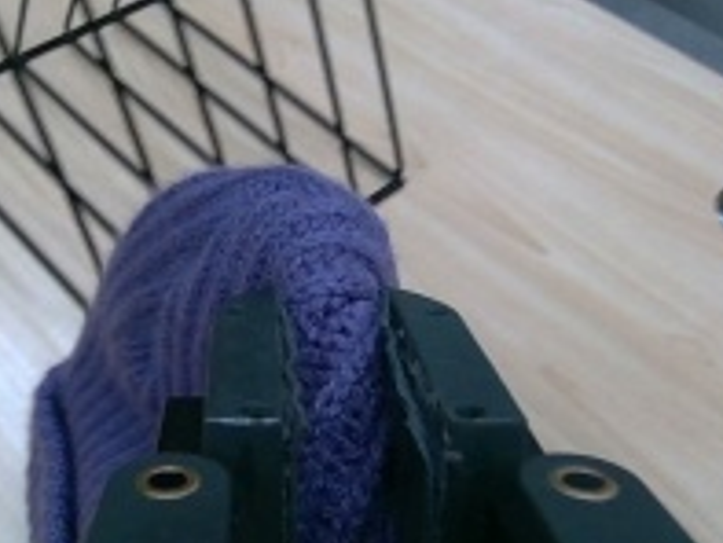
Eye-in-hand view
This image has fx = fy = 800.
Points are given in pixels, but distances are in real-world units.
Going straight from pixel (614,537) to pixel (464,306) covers 11.4 inches.
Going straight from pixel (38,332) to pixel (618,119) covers 12.4 inches.
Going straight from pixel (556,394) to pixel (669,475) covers 2.0 inches.
